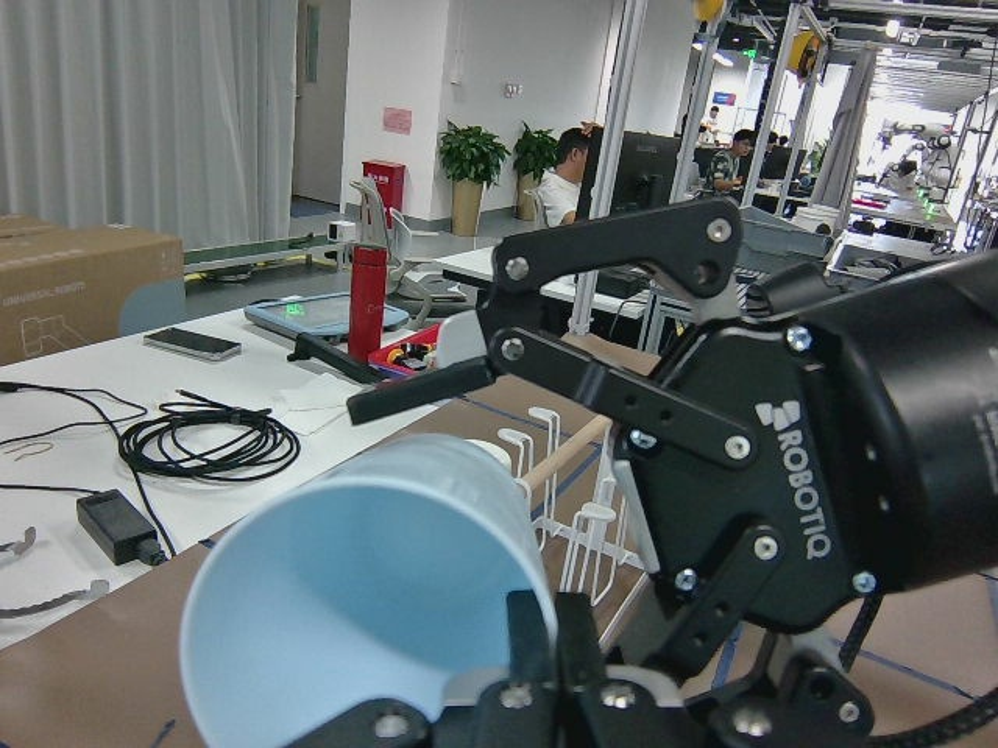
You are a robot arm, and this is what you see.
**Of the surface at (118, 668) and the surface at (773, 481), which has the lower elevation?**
surface at (118, 668)

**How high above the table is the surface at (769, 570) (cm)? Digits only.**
31.2

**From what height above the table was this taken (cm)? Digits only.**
39.8

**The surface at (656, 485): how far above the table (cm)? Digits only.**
32.7

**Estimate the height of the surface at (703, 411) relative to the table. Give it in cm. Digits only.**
34.8

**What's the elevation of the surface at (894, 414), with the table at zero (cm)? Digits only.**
35.7

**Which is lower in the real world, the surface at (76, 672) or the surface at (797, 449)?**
surface at (76, 672)

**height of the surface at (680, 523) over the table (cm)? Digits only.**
31.8

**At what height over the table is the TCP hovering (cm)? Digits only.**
30.0

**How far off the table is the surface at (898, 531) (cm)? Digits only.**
33.0

